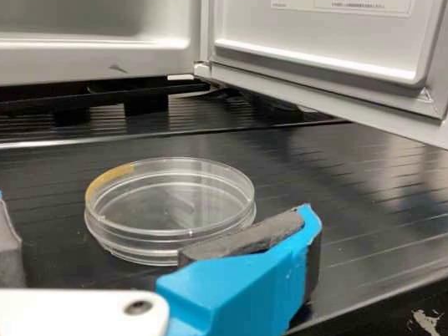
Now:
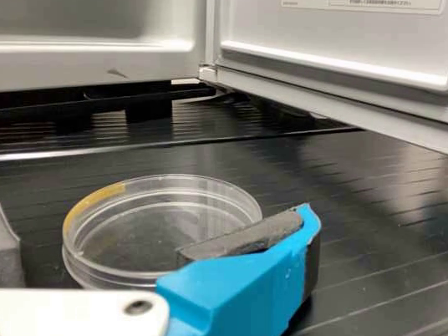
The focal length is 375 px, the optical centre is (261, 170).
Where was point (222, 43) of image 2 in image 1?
[216, 41]
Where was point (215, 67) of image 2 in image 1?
[209, 63]
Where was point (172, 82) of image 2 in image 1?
[168, 77]
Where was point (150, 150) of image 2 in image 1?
[151, 139]
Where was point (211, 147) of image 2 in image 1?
[208, 137]
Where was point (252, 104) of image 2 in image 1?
[243, 99]
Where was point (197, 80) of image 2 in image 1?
[192, 76]
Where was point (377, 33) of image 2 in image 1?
[355, 33]
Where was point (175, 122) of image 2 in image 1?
[171, 115]
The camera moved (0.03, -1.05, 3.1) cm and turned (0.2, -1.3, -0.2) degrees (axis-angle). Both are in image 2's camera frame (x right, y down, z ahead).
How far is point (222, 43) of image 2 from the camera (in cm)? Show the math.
In image 1: (216, 41)
Lens distortion: small
With the camera's turn undone = (216, 41) rotated by (-0.2, 1.3, 0.2) degrees = (225, 43)
Shift in x = 225 - 222 = 3 px, too small to triangulate
Depth by eye ~ 41.1 cm
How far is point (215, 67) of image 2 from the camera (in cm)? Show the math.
In image 1: (209, 63)
Lens distortion: small
With the camera's turn undone = (209, 63) rotated by (-0.2, 1.3, 0.2) degrees = (218, 65)
Shift in x = 218 - 215 = 3 px, too small to triangulate
Depth by eye ~ 44.5 cm
